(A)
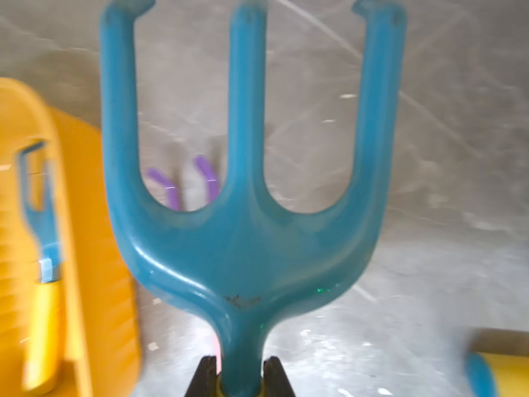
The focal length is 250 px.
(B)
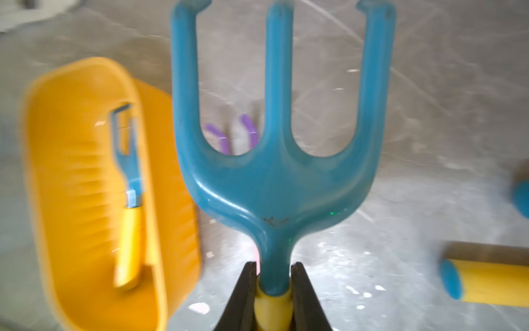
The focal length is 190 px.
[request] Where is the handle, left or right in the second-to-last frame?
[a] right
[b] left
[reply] b
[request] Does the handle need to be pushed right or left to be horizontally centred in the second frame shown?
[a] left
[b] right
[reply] b
